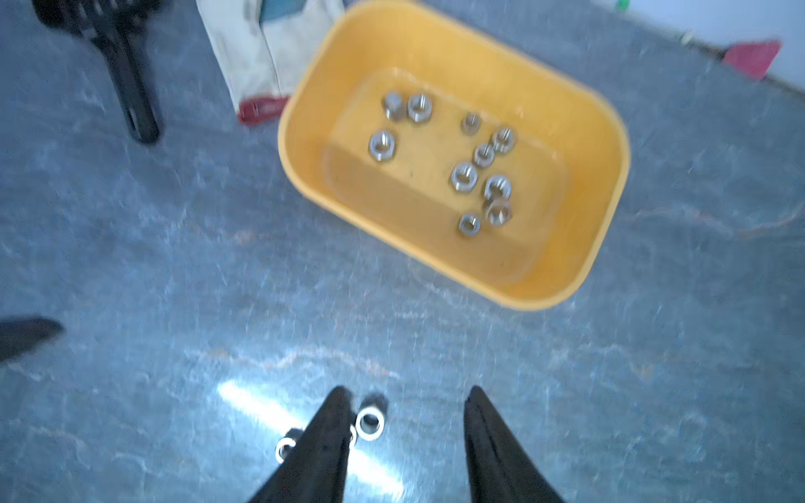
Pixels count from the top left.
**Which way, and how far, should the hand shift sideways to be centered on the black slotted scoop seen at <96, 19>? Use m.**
It comes to 0.304 m to the left.

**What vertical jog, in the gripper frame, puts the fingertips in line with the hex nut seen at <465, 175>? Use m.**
Shift 0.023 m up.

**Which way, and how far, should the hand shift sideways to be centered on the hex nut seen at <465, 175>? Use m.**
It comes to 0.056 m to the right.

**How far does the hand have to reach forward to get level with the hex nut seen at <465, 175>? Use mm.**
The hex nut seen at <465, 175>: 206 mm.

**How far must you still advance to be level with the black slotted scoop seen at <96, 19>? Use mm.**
Approximately 273 mm.

